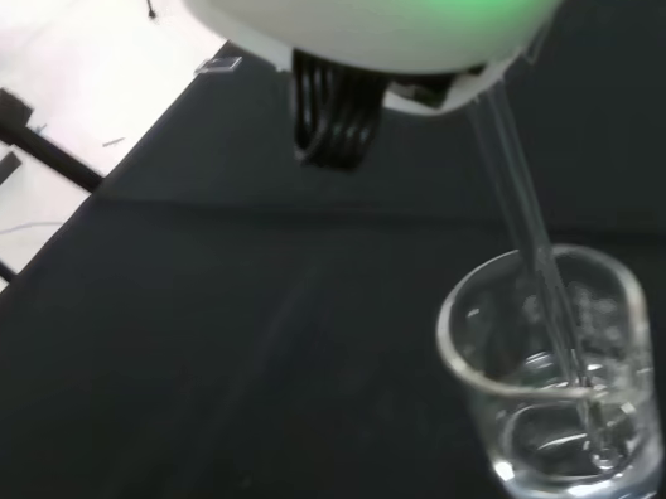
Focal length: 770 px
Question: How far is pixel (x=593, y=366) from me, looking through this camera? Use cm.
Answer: approx. 31.1cm

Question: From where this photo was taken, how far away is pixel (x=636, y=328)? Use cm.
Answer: approx. 24.8cm

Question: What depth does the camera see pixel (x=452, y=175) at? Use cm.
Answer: approx. 49.1cm

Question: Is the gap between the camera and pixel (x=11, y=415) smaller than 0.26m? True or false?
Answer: false

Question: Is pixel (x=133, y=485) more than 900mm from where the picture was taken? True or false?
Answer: false

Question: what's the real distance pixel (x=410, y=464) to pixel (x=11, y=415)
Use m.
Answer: approx. 0.259m

